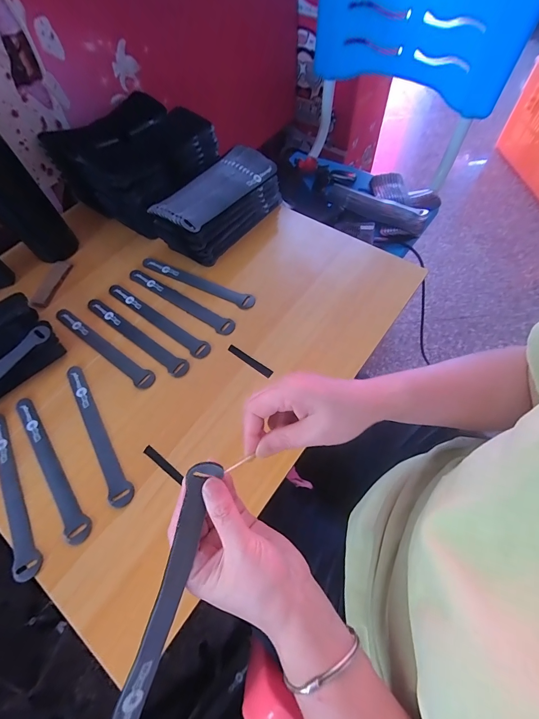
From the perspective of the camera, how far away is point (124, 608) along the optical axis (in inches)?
12.01

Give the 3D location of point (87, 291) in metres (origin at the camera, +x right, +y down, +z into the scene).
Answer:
(-0.296, -0.111, 0.518)

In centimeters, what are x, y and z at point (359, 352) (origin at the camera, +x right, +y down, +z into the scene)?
(12.3, -0.9, 44.0)

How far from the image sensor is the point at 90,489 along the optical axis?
0.360 metres

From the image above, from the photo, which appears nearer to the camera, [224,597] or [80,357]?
[224,597]

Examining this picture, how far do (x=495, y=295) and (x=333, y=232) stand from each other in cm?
109.3

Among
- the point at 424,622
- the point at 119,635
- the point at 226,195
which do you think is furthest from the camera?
the point at 226,195

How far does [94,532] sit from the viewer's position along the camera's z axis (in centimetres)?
33.9

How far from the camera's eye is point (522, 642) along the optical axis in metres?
0.163

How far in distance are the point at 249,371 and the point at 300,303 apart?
139 millimetres

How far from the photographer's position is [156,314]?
479 mm

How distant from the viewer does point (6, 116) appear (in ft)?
1.787

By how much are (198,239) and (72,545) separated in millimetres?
411

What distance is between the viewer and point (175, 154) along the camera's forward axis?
0.558 meters

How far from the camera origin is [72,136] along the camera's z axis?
0.567 m

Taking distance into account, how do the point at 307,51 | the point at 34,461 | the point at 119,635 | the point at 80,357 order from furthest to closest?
the point at 307,51, the point at 80,357, the point at 34,461, the point at 119,635

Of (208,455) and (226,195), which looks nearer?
(208,455)

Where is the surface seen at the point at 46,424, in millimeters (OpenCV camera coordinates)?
(-285, 83, 408)

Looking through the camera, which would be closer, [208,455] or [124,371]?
[208,455]

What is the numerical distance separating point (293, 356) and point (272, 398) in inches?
7.34

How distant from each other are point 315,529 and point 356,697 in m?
0.176

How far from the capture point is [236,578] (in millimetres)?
216

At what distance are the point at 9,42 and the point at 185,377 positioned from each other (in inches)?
24.59
